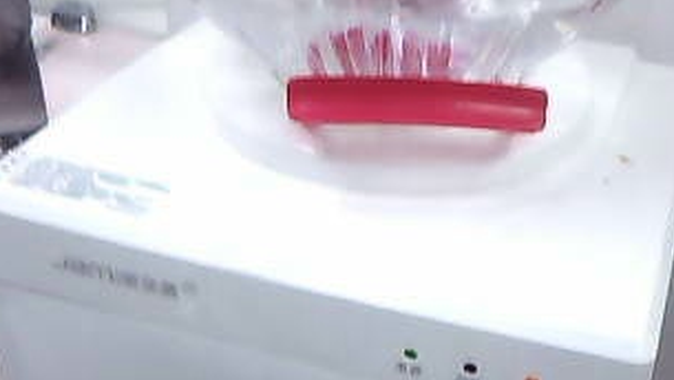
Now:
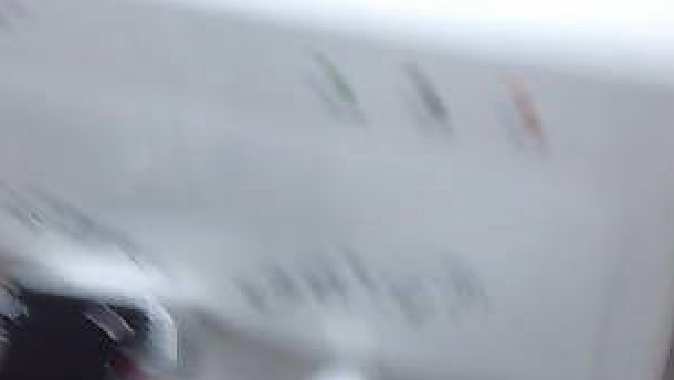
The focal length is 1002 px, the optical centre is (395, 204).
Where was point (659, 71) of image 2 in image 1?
[615, 358]
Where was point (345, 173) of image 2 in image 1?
out of view
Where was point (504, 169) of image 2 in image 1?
out of view
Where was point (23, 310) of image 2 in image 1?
out of view
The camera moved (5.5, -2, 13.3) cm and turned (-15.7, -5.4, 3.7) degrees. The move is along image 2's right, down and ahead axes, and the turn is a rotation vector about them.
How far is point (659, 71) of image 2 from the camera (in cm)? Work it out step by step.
Same point in image 1: (615, 358)
Lens distortion: small
Corrected for the turn = (615, 358) rotated by (15.7, 5.4, -3.7) degrees = (717, 64)
Parallax in x = 717 - 659 = 58 px
Pixels from centre = 717 - 395 = 322 px
Depth = (focal length * move right - pixels from centre * move ahead) / parallax = (1002 * 5.5 - 322 * 13.3) / 58 = (5511 - 4282.6) / 58 = 1228.4 / 58 = 21.2 cm
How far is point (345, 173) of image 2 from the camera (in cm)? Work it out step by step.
Same point in image 1: out of view, so can't triangulate
Depth ~ 27.0 cm
